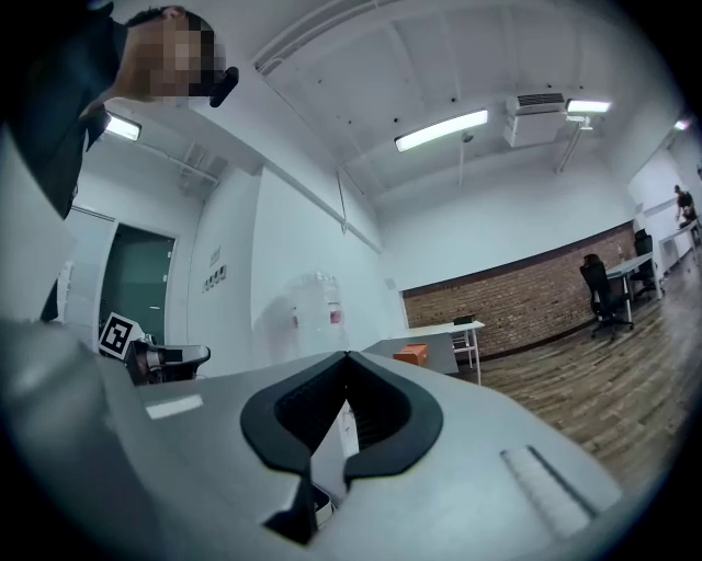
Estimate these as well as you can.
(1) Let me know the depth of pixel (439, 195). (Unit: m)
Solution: 2.484 m or so.
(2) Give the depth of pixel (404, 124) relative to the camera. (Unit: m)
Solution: Depth: 1.639 m.
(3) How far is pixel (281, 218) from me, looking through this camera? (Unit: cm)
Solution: Somewhere near 97.3 cm.
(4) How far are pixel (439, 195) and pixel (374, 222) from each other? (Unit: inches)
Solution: 48.4 in or so.
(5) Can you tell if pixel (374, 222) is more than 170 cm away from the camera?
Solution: yes
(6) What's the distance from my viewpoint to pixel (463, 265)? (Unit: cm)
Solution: It's 217.1 cm away.
